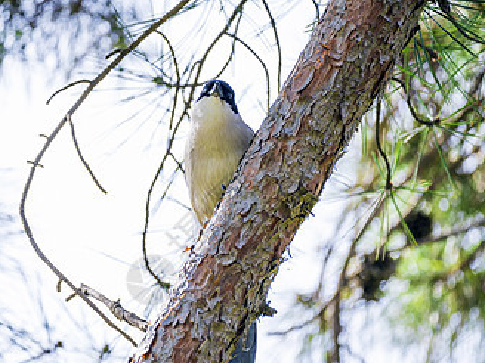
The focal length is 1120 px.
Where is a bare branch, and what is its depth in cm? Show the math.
Location: (116, 309)
Edges: (80, 287), (147, 326)
Apparent span = √((147 − 80)² + (326 − 287)²) = 78 px
Actual span ≈ 7.0 cm
Depth = focal length × actual span ÷ apparent span = 1120 × 7.0 ÷ 78 = 100.5 cm
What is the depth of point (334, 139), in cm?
93.9
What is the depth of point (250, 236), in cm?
92.4
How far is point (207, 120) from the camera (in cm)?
114.8
